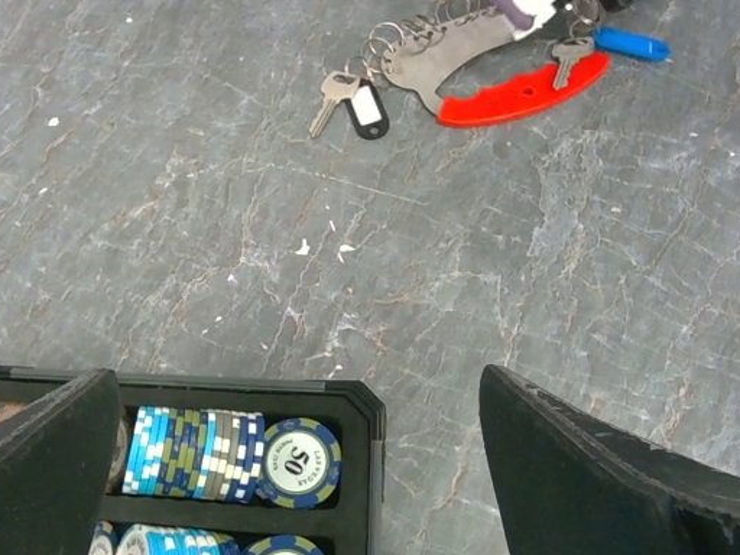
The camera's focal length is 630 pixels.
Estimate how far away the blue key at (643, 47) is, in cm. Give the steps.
Actual size ≈ 5.0 cm
Edge pixels: (593, 36), (671, 54)
Size in pixels = √((671 - 593)² + (54 - 36)²) = 80 px
Distance = focal length · actual size / size in pixels = 630 · 5.0 / 80 = 39.4 cm
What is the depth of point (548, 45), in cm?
40.8
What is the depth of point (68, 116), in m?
0.428
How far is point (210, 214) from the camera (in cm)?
38.8
